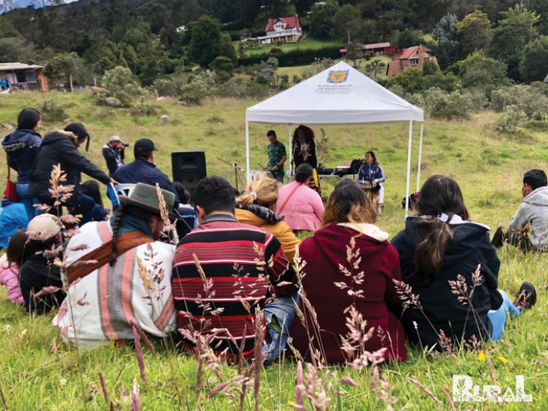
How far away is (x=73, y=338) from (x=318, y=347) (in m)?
1.32

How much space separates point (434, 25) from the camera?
73.1m

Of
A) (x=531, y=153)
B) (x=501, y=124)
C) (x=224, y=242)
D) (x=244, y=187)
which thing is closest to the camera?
(x=224, y=242)

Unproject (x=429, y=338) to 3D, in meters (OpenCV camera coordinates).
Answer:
(0.88, 0.76, 2.47)

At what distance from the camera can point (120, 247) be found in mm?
2348

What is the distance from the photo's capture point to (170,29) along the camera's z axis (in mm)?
76625

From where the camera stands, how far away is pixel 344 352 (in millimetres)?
2314

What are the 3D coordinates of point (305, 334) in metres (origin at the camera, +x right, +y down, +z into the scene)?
(0.18, 0.73, 2.45)

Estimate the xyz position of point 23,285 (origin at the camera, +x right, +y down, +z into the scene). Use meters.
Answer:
(-1.62, 0.52, 2.82)

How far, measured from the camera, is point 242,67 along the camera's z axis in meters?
52.2

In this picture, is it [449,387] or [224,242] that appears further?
[224,242]

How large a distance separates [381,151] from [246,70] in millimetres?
37576

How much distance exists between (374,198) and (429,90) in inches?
880

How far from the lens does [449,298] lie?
2.34 m

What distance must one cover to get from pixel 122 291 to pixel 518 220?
3812 millimetres

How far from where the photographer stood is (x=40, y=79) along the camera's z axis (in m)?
34.1

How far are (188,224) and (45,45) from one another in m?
66.7

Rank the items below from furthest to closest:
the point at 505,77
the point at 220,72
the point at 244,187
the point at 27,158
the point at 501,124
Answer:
the point at 220,72 > the point at 505,77 > the point at 501,124 > the point at 244,187 > the point at 27,158

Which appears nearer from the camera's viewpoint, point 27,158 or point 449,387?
point 449,387

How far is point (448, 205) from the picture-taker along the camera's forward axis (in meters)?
2.48

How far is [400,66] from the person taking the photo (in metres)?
49.3

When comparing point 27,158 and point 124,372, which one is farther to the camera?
point 27,158

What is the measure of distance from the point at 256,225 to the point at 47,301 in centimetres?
160
